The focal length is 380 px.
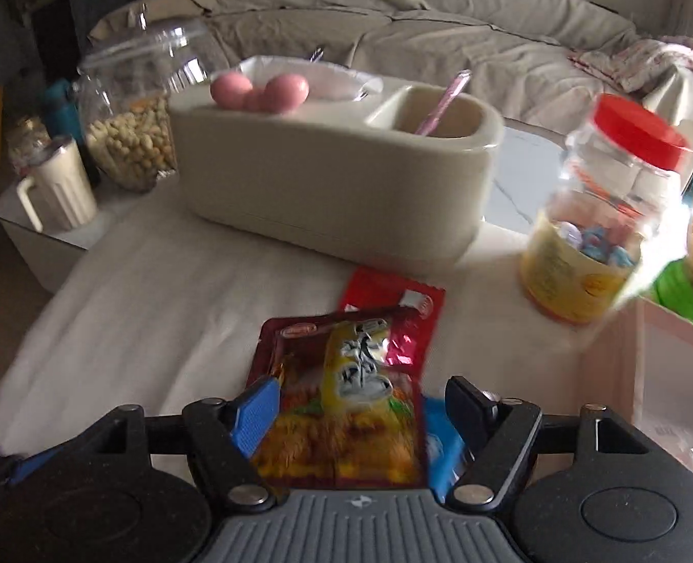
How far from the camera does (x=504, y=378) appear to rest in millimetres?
211

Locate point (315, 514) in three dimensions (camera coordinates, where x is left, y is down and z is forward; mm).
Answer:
(5, 36, 51)

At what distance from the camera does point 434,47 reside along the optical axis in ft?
3.522

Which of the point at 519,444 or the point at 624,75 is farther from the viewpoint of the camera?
the point at 624,75

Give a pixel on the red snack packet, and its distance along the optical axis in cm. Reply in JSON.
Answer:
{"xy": [341, 407], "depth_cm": 16.9}

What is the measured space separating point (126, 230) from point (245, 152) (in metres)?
0.149

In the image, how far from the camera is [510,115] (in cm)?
111.5

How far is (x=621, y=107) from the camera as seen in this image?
16.0 cm

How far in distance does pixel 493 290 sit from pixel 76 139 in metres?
0.630

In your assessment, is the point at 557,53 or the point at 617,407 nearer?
the point at 617,407

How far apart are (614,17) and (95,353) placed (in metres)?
2.057

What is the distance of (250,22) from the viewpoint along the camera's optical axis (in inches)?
50.92

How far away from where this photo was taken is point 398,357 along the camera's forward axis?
0.636 ft

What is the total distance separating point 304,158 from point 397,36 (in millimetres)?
1241

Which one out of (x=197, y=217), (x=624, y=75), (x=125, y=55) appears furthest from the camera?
(x=624, y=75)

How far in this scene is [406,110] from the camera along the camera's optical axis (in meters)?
0.255

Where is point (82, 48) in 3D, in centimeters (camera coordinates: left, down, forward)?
(127.9, -112.7, 124.4)

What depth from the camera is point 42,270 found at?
647 millimetres
